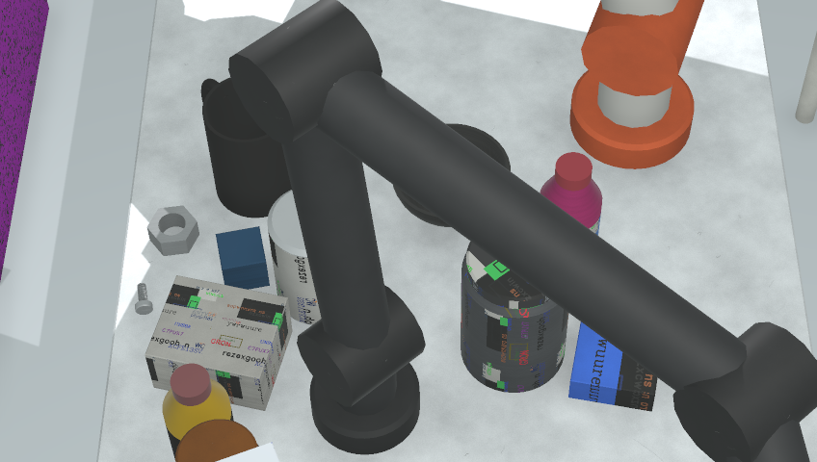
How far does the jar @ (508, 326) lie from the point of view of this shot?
~1.33m
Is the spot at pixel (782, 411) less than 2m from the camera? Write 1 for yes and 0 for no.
1
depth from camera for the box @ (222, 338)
~1.39m
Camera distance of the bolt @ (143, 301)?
~1.46m
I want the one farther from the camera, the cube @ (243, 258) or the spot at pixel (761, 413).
The cube @ (243, 258)
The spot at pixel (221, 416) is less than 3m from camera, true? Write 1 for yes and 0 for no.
1
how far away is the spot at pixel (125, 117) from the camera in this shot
~2.55m
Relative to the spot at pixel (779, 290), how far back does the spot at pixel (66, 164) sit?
~1.03m
